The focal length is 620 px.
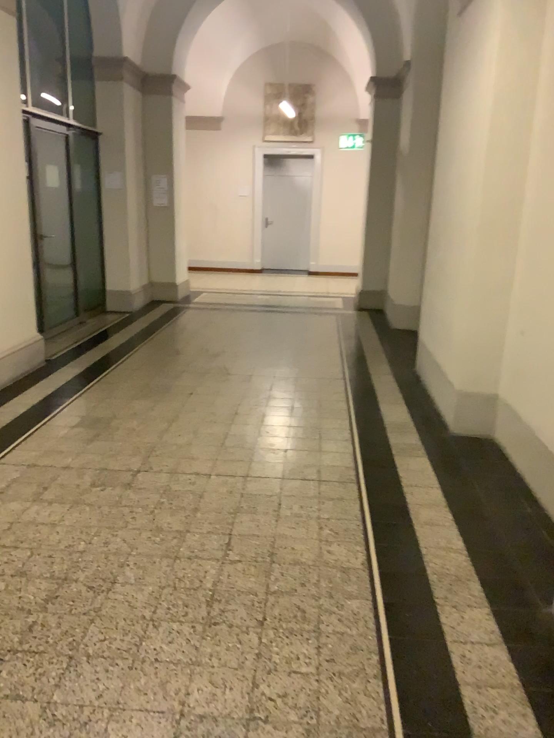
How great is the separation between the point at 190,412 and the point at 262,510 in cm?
146

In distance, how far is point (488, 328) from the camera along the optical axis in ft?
12.5

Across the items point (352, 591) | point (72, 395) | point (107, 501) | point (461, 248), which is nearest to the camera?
point (352, 591)

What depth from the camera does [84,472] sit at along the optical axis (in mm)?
3330

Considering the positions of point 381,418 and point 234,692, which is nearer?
point 234,692

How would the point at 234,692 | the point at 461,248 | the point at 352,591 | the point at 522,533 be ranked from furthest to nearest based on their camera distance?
the point at 461,248
the point at 522,533
the point at 352,591
the point at 234,692

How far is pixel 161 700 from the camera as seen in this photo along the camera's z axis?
1.85 m

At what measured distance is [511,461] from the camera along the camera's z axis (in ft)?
11.7

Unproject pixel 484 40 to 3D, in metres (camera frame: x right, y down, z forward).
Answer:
(1.22, -1.87, 3.59)

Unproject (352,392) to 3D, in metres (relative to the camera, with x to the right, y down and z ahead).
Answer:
(0.59, 0.24, 4.81)

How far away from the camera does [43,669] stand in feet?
6.41

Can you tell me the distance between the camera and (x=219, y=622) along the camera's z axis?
2.19m

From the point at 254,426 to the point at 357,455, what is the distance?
2.49ft

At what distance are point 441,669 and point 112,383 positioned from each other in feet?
11.5

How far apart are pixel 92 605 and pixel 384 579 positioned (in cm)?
112

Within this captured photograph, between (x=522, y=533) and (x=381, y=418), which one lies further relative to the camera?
(x=381, y=418)

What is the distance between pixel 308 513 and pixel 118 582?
3.18 ft

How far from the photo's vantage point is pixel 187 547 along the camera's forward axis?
2648 mm

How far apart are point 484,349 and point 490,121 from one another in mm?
1346

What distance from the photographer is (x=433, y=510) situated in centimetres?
302

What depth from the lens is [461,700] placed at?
188cm

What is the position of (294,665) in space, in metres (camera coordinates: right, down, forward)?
(0.06, 0.99, 2.00)
